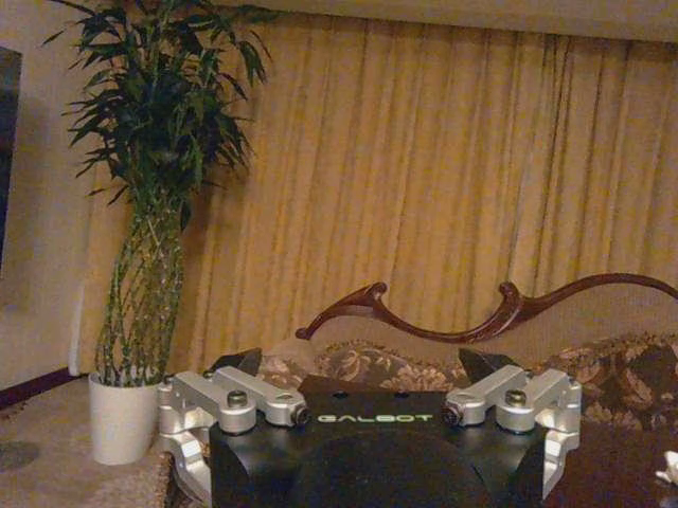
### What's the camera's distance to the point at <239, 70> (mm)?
Around 2437 millimeters.

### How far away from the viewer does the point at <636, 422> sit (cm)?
Roughly 141.5 centimeters from the viewpoint.

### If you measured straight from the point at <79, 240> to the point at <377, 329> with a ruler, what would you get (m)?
That's roughly 1.887 meters.

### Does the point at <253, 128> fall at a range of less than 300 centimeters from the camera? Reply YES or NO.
YES

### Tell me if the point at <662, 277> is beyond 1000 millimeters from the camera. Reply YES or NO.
YES

